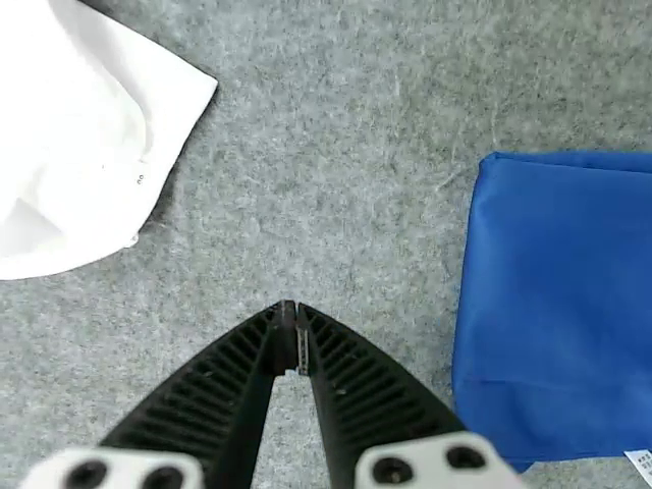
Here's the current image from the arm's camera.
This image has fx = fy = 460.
[INFO] closest between the surface at (229, 116) and the surface at (475, 362): the surface at (229, 116)
[INFO] the surface at (316, 201) distance from viewpoint: 217 mm
[INFO] the surface at (278, 271) camera distance: 229 mm
[INFO] viewer distance to the surface at (123, 433): 82 mm
[INFO] the surface at (508, 184) z-depth: 209 mm
